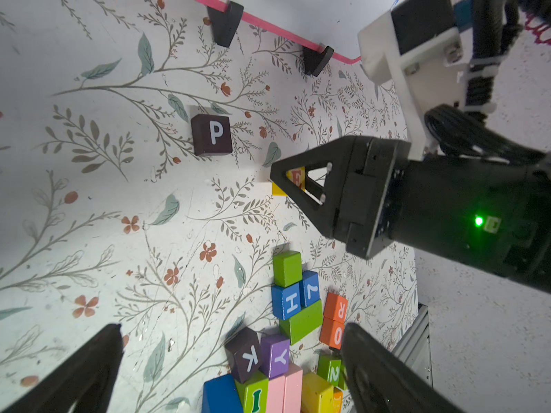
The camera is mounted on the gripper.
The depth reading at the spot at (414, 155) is 15.8cm.
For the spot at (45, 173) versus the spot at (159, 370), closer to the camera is the spot at (45, 173).
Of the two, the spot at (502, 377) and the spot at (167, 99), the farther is the spot at (502, 377).
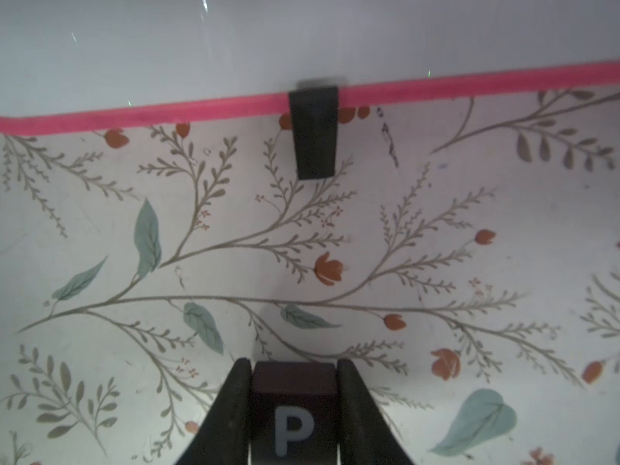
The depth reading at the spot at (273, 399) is 8.5cm.
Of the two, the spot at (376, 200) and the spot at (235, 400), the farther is the spot at (376, 200).
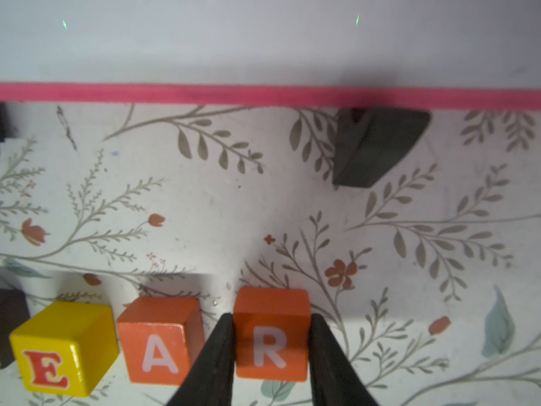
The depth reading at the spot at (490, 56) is 7.2cm.
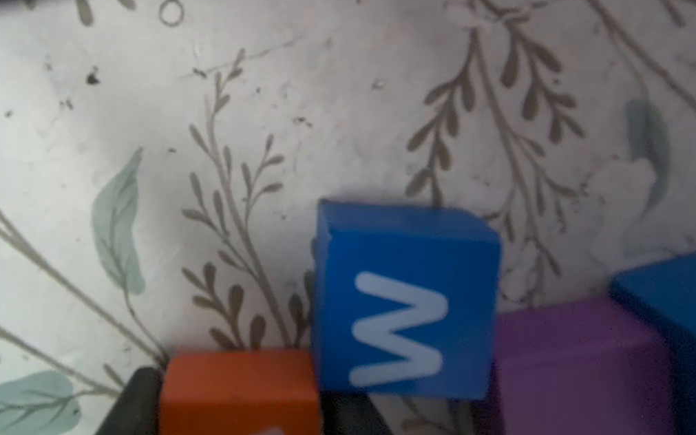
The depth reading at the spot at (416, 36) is 9.2cm.
